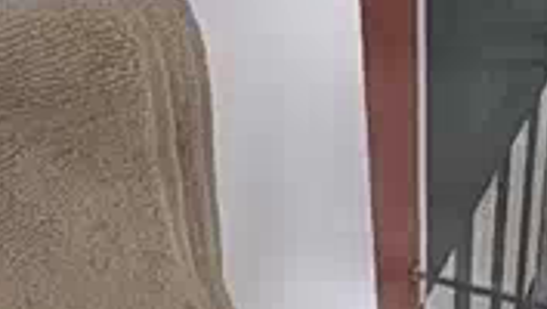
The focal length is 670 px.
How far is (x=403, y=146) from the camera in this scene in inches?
115.19

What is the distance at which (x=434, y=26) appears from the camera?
298.0 cm

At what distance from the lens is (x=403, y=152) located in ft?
9.645

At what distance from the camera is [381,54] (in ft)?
8.396

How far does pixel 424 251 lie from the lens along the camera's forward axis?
3.411 metres

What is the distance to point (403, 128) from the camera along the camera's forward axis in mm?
2889
